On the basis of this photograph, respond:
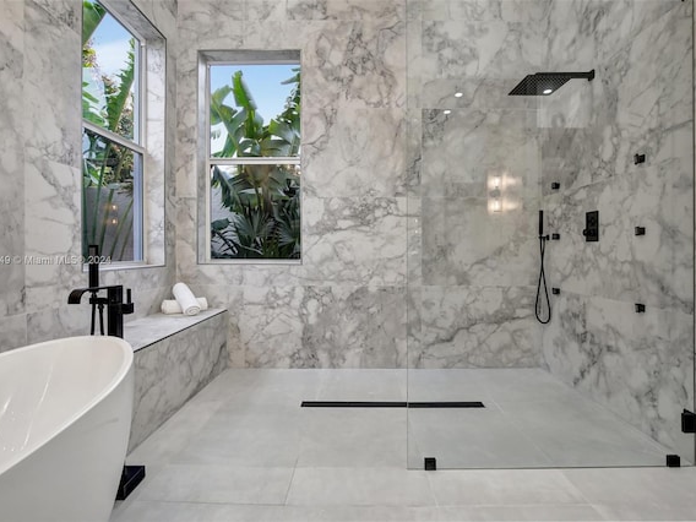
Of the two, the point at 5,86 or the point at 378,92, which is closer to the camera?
the point at 5,86

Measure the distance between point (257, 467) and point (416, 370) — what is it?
0.86 meters

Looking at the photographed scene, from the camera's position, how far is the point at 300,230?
3348 millimetres

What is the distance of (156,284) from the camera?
9.86 ft

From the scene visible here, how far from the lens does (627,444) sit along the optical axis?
1.86 m

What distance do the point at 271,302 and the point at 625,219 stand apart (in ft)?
8.13

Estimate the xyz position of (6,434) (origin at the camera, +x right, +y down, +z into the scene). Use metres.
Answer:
(-1.07, 0.55, 1.24)

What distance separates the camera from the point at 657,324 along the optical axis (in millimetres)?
1906

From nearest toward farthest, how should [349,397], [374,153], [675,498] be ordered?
[675,498]
[349,397]
[374,153]

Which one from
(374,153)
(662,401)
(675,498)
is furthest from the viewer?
(374,153)

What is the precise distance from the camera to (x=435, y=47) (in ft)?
6.59

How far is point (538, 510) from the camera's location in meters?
1.46

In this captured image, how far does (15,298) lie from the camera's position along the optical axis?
1.75 metres

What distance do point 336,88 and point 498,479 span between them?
2919 mm

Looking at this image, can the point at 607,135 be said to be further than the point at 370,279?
No

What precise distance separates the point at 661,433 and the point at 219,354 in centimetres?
278

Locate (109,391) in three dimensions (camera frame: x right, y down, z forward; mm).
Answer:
(-591, 324, 980)

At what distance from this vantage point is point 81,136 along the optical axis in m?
2.21

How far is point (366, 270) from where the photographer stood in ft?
10.7

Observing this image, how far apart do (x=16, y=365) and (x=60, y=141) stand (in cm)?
126

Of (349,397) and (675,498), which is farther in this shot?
(349,397)

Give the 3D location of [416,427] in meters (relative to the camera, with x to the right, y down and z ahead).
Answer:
(0.32, 0.79, 1.88)

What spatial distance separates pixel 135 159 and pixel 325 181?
1.46 metres
